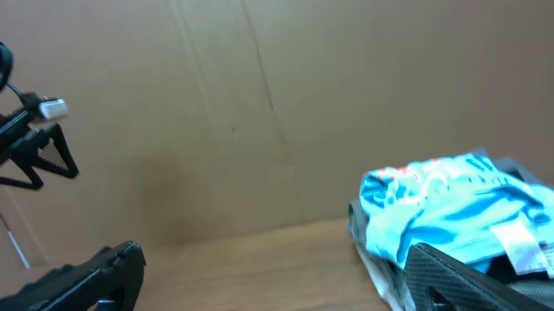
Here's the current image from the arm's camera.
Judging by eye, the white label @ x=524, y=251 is 26 cm from the camera.
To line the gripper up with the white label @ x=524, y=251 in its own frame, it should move 23 cm right and 12 cm down.
